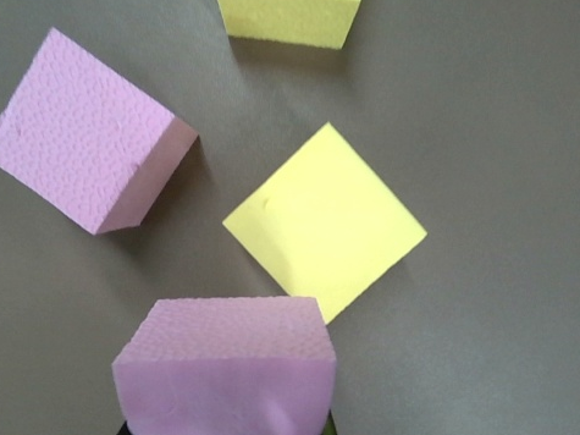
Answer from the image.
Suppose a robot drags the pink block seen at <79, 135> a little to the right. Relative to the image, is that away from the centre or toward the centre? toward the centre
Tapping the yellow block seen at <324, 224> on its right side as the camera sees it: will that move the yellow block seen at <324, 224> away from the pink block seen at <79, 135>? no
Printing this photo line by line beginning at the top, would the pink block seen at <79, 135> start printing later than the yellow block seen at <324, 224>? no
